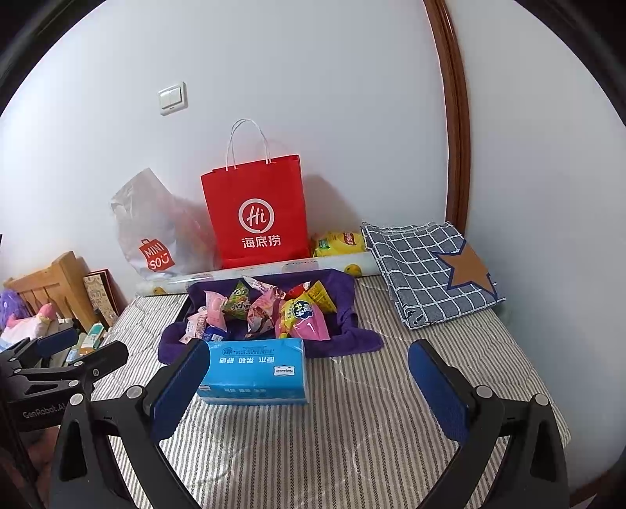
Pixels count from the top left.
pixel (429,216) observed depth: 675 millimetres
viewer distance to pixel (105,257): 684 millimetres
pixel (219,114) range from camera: 506 millimetres
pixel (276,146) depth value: 566 millimetres
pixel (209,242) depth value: 603 millimetres
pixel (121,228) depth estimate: 460 millimetres
